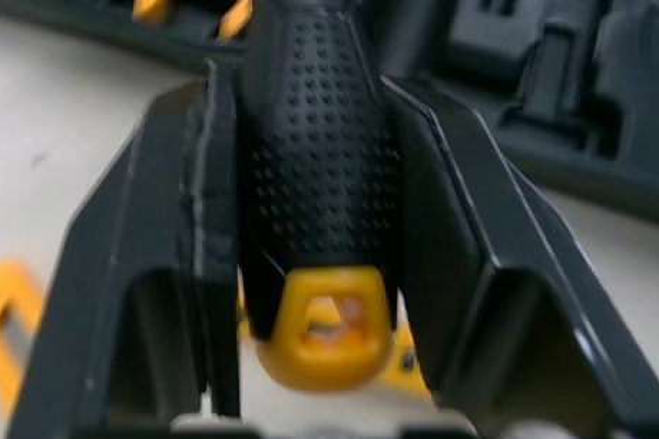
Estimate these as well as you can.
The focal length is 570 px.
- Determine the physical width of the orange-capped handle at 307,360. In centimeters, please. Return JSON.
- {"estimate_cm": 1.4}
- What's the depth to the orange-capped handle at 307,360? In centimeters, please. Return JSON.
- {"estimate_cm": 7.0}
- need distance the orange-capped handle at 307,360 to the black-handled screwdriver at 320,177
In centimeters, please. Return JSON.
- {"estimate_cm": 2.3}
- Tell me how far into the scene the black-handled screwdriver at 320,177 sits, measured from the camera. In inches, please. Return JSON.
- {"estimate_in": 2.9}
